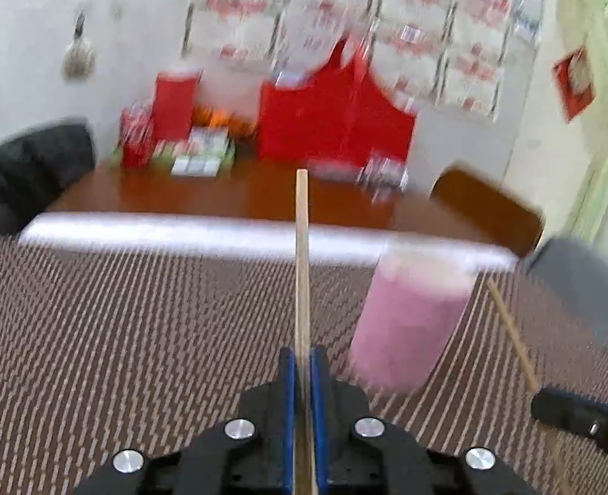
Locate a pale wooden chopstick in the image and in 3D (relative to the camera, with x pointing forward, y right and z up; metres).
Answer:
(302,256), at (0.156, -0.001, -0.004)

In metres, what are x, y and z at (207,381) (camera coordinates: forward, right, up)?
(0.259, -0.076, -0.104)

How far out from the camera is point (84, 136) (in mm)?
699

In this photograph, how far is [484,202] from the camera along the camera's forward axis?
0.906 m

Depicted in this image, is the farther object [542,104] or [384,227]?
[542,104]

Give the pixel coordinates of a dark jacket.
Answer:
(10, 181)

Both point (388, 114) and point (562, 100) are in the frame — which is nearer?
point (388, 114)

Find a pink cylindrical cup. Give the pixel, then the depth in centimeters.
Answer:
(402,320), 25.2 centimeters

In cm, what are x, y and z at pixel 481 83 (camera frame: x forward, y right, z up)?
(107.4, 63.6, 59.6)

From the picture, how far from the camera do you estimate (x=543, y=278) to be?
2.011ft

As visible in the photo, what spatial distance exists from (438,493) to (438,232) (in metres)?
0.636

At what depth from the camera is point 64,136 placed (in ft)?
2.074

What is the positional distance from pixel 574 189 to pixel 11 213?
227.3 cm

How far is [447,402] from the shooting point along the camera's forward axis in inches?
10.98

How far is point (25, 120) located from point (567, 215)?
249.5 cm

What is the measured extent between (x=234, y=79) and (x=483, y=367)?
940 millimetres

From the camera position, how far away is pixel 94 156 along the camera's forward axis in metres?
0.718

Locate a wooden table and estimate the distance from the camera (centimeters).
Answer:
(237, 196), 63.3 centimeters

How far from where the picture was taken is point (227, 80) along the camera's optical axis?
0.928 metres

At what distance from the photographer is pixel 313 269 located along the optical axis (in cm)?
44.2

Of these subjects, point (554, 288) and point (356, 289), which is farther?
point (554, 288)
